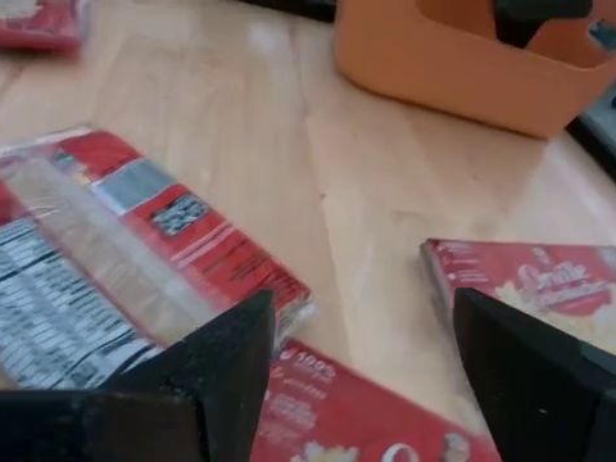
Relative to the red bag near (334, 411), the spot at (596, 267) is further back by ten centimetres.
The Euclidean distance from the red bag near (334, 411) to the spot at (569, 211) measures twenty-seven centimetres.
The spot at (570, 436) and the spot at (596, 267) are twenty-three centimetres apart.
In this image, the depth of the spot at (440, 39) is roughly thirty-three centimetres.
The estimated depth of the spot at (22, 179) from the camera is nineteen centimetres.
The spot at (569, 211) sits thirty-two centimetres from the camera.
